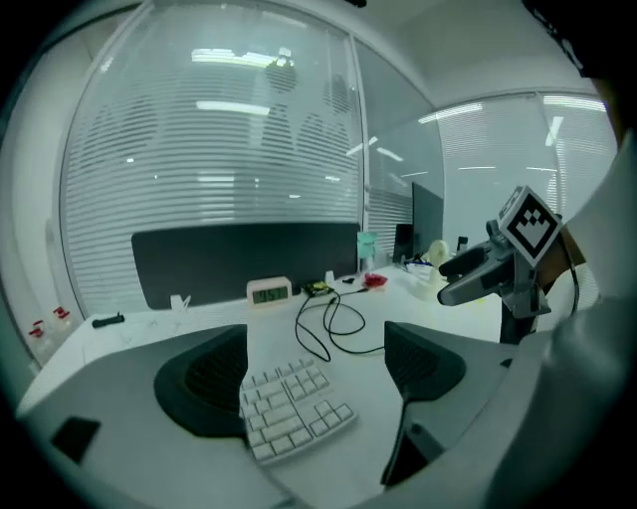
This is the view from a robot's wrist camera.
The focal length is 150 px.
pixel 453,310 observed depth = 399 mm
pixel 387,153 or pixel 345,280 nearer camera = Pixel 345,280
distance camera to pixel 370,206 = 740 mm
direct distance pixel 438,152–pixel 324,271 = 1777 mm
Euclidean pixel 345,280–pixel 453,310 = 429 mm
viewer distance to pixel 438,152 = 1161 mm
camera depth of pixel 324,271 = 607 mm
